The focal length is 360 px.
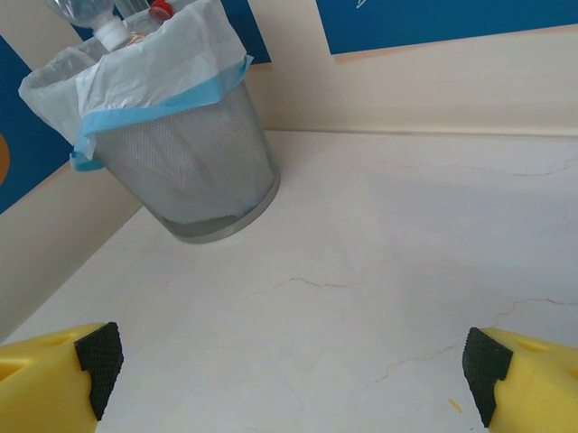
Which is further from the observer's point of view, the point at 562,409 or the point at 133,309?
the point at 133,309

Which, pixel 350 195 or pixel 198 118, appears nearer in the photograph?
pixel 198 118

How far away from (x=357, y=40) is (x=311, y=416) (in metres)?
0.487

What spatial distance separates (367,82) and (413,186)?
7.73 inches

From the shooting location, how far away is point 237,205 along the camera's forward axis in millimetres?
518

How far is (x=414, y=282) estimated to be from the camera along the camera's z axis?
0.372m

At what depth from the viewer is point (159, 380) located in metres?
0.400

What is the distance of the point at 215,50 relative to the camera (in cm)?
39.6

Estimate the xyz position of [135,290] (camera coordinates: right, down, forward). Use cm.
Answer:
(-22.7, 11.0, 52.7)

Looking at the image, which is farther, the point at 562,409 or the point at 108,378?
the point at 108,378

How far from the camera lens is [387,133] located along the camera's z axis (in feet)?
1.950

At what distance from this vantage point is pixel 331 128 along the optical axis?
2.180 ft

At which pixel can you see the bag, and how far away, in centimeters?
(153, 62), 35.0 centimeters

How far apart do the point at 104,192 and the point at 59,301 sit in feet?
0.772

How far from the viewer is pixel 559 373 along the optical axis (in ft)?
0.221

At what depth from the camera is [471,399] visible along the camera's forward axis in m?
0.282

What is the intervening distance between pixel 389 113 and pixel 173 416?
51.5 cm

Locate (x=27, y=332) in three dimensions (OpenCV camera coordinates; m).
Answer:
(-0.407, 0.182, 0.550)
